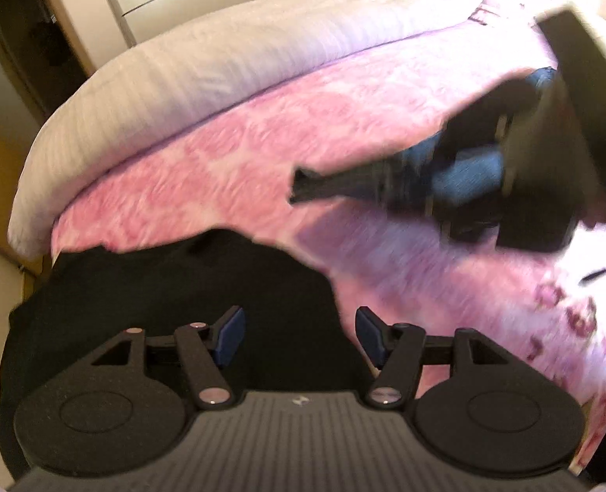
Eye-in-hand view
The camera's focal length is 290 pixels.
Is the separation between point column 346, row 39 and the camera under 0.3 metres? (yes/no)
No
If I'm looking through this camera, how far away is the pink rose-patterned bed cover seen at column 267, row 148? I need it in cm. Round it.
45 centimetres, roughly.
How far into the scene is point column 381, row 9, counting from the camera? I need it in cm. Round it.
Around 57 centimetres.
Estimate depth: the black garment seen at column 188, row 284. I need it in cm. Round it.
That's 30 centimetres.
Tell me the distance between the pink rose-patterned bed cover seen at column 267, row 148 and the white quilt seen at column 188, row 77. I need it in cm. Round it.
It comes to 23 centimetres.
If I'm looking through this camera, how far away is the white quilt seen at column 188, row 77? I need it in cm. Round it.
46 centimetres or so.
